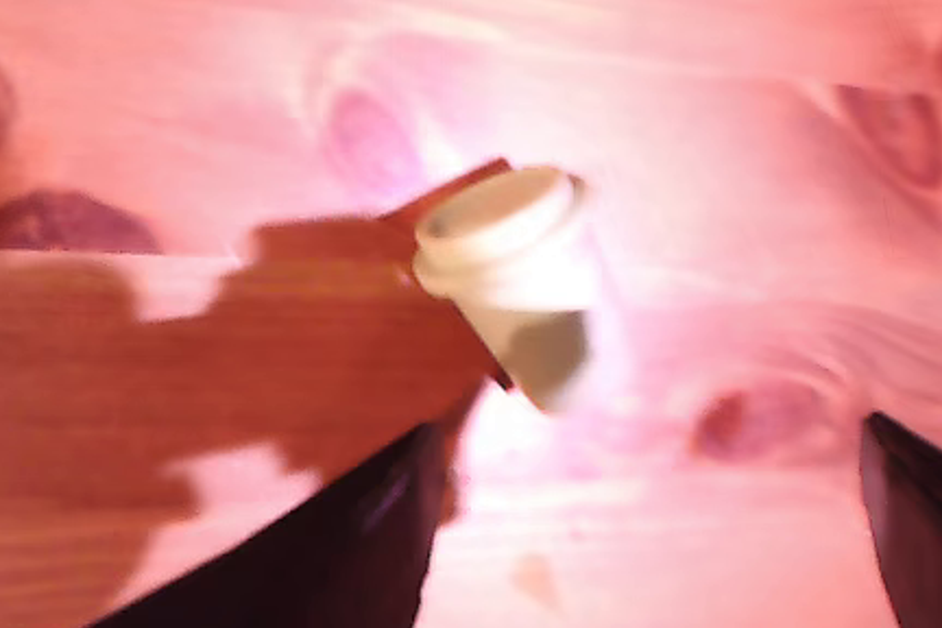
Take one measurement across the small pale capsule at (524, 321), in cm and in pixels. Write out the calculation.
True size ≈ 5.0 cm
Endpoints: (486, 179), (549, 410)
Size in pixels = √((549 − 486)² + (410 − 179)²) = 239 px
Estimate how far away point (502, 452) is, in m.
0.208
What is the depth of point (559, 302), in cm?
18.9
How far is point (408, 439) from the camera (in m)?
0.124
